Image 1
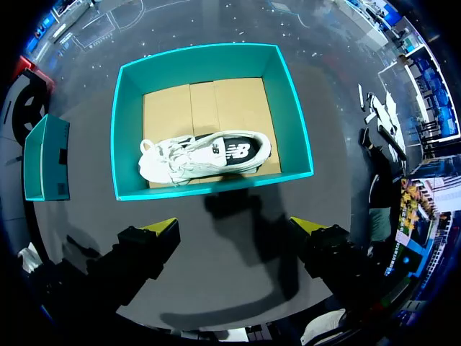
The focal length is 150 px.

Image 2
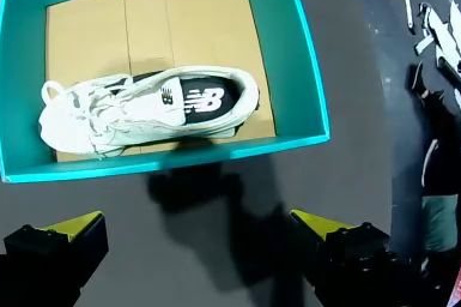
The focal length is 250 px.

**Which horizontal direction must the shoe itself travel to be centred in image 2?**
Right

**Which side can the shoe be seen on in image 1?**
Right

